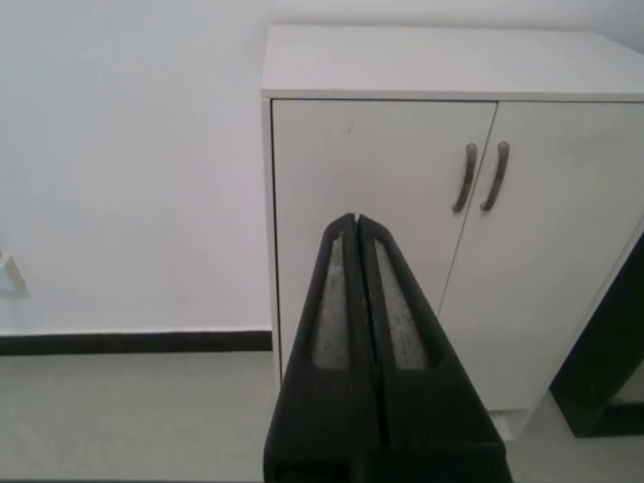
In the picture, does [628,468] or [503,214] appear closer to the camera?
[503,214]

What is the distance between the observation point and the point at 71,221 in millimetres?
803

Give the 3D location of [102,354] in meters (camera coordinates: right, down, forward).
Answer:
(-0.495, 0.255, 1.014)

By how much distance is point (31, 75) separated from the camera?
0.648 m

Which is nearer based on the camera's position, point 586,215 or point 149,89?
point 586,215

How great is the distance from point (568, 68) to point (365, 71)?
0.228m

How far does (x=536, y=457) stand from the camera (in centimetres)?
89.5

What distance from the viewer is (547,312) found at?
65.7 centimetres

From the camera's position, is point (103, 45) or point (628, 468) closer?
point (103, 45)

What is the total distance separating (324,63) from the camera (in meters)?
0.486

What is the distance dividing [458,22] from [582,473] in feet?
2.810

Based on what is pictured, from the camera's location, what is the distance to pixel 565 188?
1.708 feet

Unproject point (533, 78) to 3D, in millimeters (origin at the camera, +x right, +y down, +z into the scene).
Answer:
(217, -167, 471)

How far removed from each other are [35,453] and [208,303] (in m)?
0.430

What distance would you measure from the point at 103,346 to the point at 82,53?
0.626 m

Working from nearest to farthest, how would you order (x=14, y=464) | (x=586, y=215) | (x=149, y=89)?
(x=586, y=215) → (x=149, y=89) → (x=14, y=464)

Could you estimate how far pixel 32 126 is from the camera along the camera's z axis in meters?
0.694

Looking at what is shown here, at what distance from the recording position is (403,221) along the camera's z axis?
0.532 metres

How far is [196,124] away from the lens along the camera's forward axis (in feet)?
2.326

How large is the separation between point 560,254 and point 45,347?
40.15 inches

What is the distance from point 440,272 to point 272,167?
0.267 m

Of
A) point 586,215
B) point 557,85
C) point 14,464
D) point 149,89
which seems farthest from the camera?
point 14,464

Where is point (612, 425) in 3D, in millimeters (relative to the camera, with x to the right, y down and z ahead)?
(586, 371, 909)
